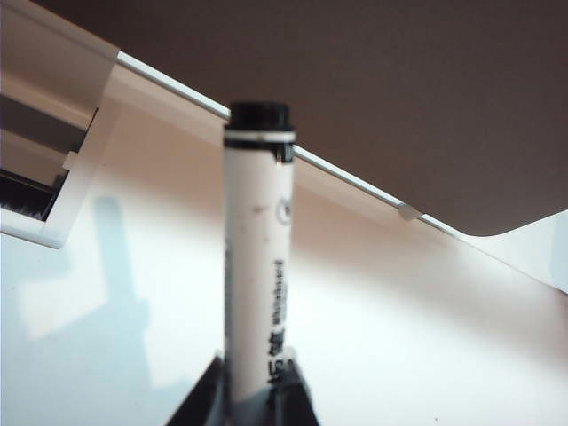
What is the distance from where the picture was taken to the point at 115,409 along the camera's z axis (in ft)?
0.723

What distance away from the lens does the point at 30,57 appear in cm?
25.4

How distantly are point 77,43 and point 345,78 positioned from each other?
0.573 ft

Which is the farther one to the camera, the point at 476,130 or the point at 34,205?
the point at 476,130

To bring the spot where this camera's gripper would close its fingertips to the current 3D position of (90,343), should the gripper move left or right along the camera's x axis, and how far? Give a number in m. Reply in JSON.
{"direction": "left", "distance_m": 0.103}

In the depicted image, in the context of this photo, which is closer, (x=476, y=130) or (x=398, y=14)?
(x=398, y=14)

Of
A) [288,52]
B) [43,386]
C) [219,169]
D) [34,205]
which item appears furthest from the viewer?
[219,169]

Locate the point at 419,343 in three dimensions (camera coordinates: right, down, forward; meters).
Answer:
(0.121, 0.123, 0.383)

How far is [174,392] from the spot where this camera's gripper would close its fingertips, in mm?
172

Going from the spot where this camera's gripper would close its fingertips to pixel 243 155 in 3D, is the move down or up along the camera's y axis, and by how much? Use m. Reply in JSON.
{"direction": "up", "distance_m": 0.049}

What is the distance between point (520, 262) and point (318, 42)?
0.473m

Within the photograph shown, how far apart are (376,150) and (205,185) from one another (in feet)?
0.496

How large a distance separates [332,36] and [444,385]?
12.65 inches

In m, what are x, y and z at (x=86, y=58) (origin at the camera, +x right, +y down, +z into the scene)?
(-0.130, -0.099, 0.256)

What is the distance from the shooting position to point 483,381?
0.415m

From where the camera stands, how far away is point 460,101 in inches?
11.58

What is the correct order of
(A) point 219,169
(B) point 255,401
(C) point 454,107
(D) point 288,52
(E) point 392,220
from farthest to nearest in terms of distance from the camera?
(E) point 392,220 > (A) point 219,169 > (C) point 454,107 > (D) point 288,52 > (B) point 255,401

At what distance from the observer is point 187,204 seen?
0.981ft

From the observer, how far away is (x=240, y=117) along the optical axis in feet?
0.259

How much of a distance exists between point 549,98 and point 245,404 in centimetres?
29.8

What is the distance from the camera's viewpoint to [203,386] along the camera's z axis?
0.279 feet

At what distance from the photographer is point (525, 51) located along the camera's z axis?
0.253m

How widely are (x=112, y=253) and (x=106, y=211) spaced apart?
0.029 m

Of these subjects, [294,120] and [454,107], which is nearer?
[454,107]

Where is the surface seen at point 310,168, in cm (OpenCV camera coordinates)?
(1.8, -4.5, 39.6)

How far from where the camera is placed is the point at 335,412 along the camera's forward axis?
0.981ft

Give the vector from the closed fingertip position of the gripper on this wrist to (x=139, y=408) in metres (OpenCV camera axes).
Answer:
(-0.076, 0.071, 0.132)
